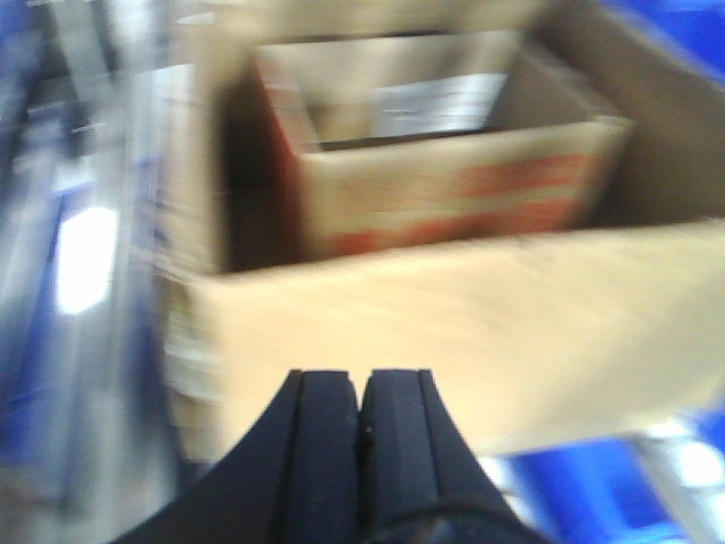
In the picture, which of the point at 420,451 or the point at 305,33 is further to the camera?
the point at 305,33

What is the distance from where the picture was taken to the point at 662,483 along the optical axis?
1.089 feet

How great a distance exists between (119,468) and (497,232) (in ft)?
0.902

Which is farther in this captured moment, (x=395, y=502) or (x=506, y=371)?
(x=506, y=371)

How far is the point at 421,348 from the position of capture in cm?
25.7

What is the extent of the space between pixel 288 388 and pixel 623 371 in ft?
0.849

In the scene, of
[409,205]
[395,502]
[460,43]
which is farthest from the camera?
[460,43]

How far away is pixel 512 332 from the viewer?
10.32 inches

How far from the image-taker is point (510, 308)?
25.1 centimetres

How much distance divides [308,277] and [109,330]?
24.7cm

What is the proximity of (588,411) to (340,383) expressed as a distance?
0.269 meters

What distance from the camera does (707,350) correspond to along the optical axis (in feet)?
0.997

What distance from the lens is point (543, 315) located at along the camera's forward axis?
0.258 meters

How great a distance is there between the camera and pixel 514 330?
0.857 ft

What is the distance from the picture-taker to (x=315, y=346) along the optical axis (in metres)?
0.240

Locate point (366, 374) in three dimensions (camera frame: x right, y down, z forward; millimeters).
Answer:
(8, 59, 262)

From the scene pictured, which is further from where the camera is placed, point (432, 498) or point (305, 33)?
point (305, 33)

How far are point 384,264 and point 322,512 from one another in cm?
15.6

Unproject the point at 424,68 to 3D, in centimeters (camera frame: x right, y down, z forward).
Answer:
(5.5, -13.2, 41.5)

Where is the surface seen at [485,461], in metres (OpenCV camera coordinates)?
(0.080, 0.127, 0.334)

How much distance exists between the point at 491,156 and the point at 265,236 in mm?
176

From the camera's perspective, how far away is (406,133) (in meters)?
0.447

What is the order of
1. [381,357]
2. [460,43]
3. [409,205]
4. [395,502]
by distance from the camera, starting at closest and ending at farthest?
[395,502] < [381,357] < [409,205] < [460,43]
